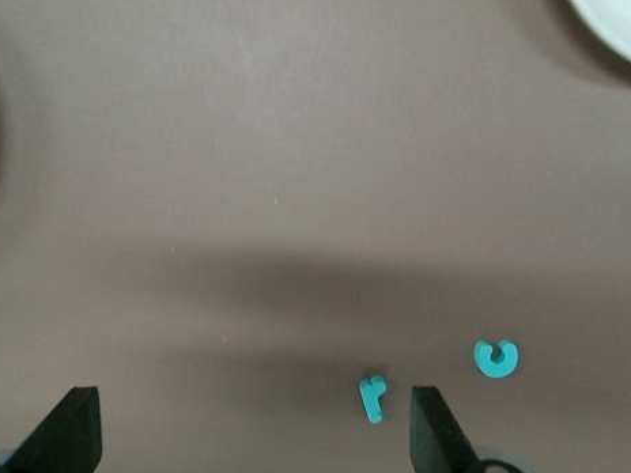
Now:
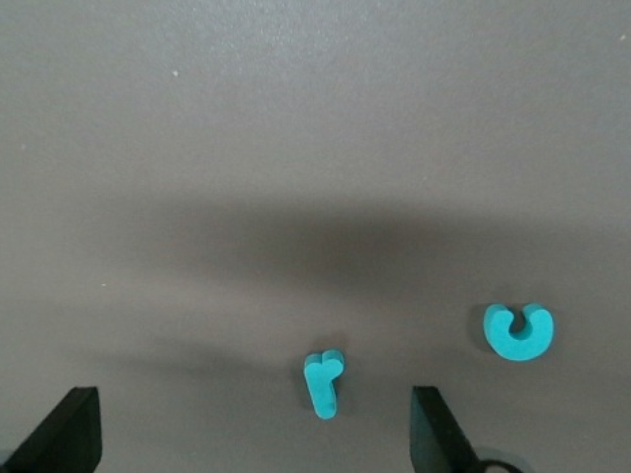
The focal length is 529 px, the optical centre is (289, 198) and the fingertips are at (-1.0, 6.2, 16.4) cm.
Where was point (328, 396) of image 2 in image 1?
[376, 407]
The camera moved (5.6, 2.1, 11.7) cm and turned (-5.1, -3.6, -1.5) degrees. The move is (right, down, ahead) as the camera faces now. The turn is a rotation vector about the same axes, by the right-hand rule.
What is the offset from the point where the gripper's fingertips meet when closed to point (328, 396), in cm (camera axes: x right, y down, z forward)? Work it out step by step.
Match in image 1: (376, 407)
Lens distortion: small
Without the rotation = (376, 407) rotated by (5.1, 3.6, 1.5) degrees = (403, 359)
Parallax in x = 403 − 328 = 75 px
Pixels from centre = 403 − 289 = 114 px
Depth = (focal length × move right − pixels from centre × move ahead) ÷ parallax = (529 × 5.6 − 114 × 11.7) ÷ 75 = (2962.4 − 1333.8) ÷ 75 = 1628.6 ÷ 75 = 21.7 cm
Right of the camera = (x − centre x) × depth ÷ focal length = (328 − 289) × 21.7 ÷ 529 = 1.6 cm
Down from the camera = (y − centre y) × depth ÷ focal length = (396 − 198) × 21.7 ÷ 529 = 8.1 cm
From the fingertips = (right, down, depth) − fingertips = (1.6, 8.1, 21.7) − (-1.0, 6.2, 16.4) = (2.6, 1.9, 5.3) cm
Between the fingers? no
